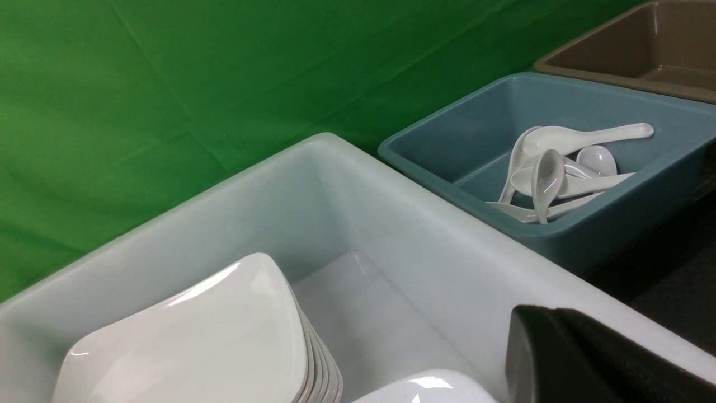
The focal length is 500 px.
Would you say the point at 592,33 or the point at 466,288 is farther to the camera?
the point at 592,33

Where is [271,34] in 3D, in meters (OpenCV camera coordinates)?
(-0.096, -0.186, 0.545)

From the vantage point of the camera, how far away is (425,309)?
0.46 metres

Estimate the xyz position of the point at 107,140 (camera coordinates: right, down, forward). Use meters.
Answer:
(-0.257, -0.068, 0.516)

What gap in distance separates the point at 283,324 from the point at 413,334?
0.383 ft

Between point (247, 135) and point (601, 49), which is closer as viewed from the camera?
point (247, 135)

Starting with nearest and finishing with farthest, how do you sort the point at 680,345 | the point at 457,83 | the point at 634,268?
the point at 680,345
the point at 634,268
the point at 457,83

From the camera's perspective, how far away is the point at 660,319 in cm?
38.5

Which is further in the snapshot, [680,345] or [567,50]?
[567,50]

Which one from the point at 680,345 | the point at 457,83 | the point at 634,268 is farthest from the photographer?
the point at 457,83

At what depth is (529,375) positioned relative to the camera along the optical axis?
9.7cm

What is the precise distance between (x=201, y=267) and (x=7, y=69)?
259 mm

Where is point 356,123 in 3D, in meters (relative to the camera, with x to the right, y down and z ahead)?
(-0.005, -0.104, 0.619)

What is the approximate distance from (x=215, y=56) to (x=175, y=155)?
0.372ft

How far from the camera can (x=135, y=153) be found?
1.741 ft

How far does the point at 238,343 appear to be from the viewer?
1.529 ft

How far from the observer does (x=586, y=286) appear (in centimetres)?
24.9

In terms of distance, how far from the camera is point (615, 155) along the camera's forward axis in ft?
1.80

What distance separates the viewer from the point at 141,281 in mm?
536

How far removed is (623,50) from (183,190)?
611 millimetres

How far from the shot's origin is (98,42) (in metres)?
0.48

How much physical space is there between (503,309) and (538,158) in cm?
33.1

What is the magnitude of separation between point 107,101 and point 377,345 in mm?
356
